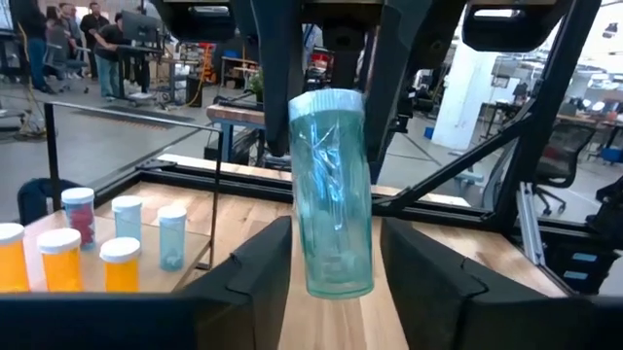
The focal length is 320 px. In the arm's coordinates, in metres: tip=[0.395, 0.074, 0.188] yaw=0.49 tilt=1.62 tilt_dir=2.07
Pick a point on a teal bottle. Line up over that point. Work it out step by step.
Teal bottle: pixel (329, 164)
Where the gripper would land: (342, 232)
Error right in the image: about -0.008 m
Error up in the image: about 0.006 m
Image right, in the arm's axes = (cos(yaw), sin(yaw)) = (cos(0.49), sin(0.49)) = (0.882, 0.471)
Image up, in the arm's axes = (-sin(yaw), cos(yaw)) = (-0.471, 0.882)
Move = error right * image right + error up * image up = -0.008 * (0.882, 0.471) + 0.006 * (-0.471, 0.882) = (-0.010, 0.002) m
New position = tip + move = (0.395, 0.074) + (-0.010, 0.002) = (0.385, 0.076) m
Distance to move = sqrt((-0.010)^2 + 0.002^2) = 0.010 m
Lined up before the move (within 0.02 m)? 0.010 < 0.02, so yes
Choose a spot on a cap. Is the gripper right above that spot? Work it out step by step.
Cap: pixel (120, 251)
Where the gripper would land: (342, 232)
Error right in the image: about -0.147 m
Error up in the image: about 0.110 m (as if seen from straight overhead; perspective puts the point's pixel below the landing spot)
Image right, in the arm's axes = (cos(yaw), sin(yaw)) = (cos(0.49), sin(0.49)) = (0.882, 0.471)
Image up, in the arm's axes = (-sin(yaw), cos(yaw)) = (-0.471, 0.882)
Move = error right * image right + error up * image up = -0.147 * (0.882, 0.471) + 0.110 * (-0.471, 0.882) = (-0.181, 0.028) m
New position = tip + move = (0.395, 0.074) + (-0.181, 0.028) = (0.214, 0.102) m
Distance to move = sqrt((-0.181)^2 + 0.028^2) = 0.183 m
Lined up (within 0.02 m)? 0.183 >= 0.02, so no
